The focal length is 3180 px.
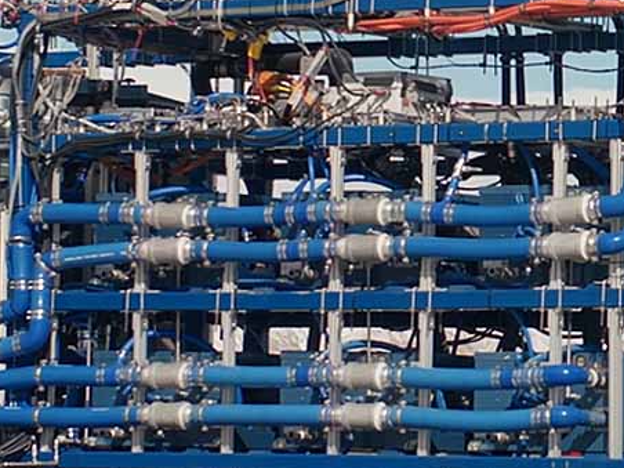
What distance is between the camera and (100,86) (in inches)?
1085

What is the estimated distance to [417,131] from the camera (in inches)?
981

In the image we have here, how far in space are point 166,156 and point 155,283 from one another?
3.53ft

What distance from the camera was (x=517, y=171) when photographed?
25.2 metres

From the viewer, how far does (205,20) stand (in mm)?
26377

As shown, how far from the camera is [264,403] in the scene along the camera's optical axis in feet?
84.3

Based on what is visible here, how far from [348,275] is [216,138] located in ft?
5.59

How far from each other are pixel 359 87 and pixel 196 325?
2428mm

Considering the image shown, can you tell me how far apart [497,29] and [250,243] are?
2700 mm

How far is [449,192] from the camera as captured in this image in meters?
24.7

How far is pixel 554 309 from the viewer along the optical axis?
24.1 m

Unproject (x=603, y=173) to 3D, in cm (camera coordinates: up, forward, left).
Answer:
(47, 2476, -228)

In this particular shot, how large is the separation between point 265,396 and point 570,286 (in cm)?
286

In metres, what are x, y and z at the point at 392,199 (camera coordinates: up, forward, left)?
(0.27, 24.88, -0.63)

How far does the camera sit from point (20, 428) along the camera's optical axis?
87.6 feet

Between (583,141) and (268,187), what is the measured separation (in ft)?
10.9

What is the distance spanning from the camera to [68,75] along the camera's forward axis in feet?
89.1

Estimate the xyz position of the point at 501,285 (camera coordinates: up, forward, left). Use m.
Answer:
(-0.40, 24.81, -1.48)
